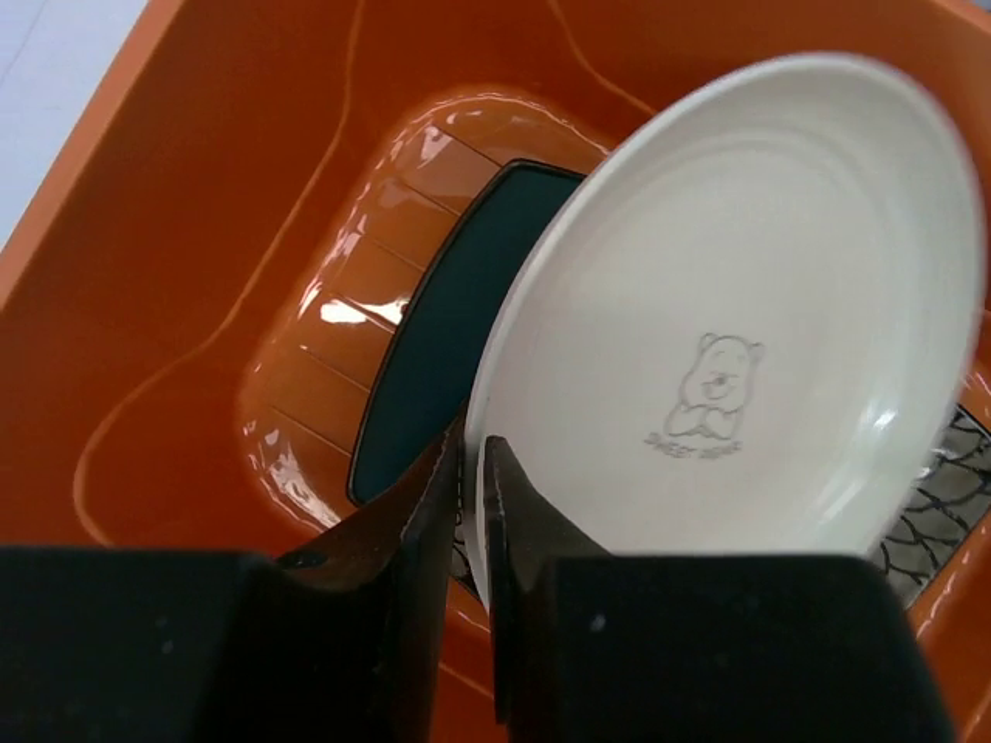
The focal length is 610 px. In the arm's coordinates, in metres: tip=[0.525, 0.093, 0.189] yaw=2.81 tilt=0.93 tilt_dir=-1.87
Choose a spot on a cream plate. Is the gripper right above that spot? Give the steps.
Cream plate: at (728, 352)
Going straight down, the gripper lands at: (470, 448)
Error right in the image ≈ 0.074 m
Error up in the image ≈ 0.028 m
Image right, in the arm's axes = (cos(yaw), sin(yaw)) = (cos(2.81), sin(2.81)) = (-0.946, 0.326)
Image up, in the arm's axes = (-sin(yaw), cos(yaw)) = (-0.326, -0.946)
Move = error right · image right + error up · image up = 0.074 · (-0.946, 0.326) + 0.028 · (-0.326, -0.946) = (-0.079, -0.002) m
Target = tip + move = (0.525, 0.093) + (-0.079, -0.002) = (0.446, 0.091) m
Length of the move = √((-0.079)² + (-0.002)²) = 0.079 m
Lined up (within 0.02 m)? 0.079 ≥ 0.02, so no
